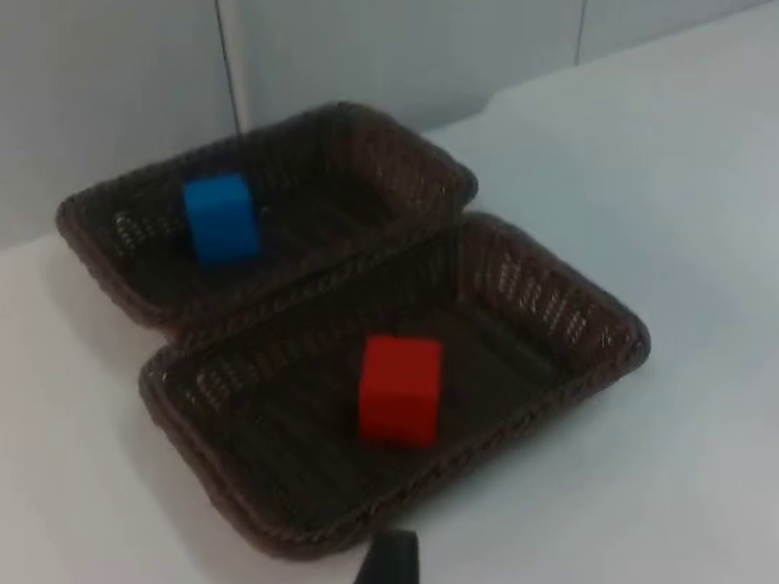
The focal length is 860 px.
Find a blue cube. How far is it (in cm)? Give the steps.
Pixel: (219, 202)
Opposite edges: (214, 178), (230, 261)
Apparent size = sqrt((230 - 214)^2 + (261 - 178)^2) = 85 px
Physical size ≈ 6.6 cm
Distance from the camera = focal length * physical size / apparent size = 860 * 6.6 / 85 = 66.8 cm
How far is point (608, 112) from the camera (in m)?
0.88
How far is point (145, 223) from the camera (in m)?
0.70
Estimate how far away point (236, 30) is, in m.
0.72
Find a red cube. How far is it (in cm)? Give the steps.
Pixel: (402, 367)
Opposite edges: (396, 441), (404, 338)
Apparent size = sqrt((404 - 396)^2 + (441 - 338)^2) = 103 px
Physical size ≈ 6.7 cm
Distance from the camera = focal length * physical size / apparent size = 860 * 6.7 / 103 = 55.9 cm
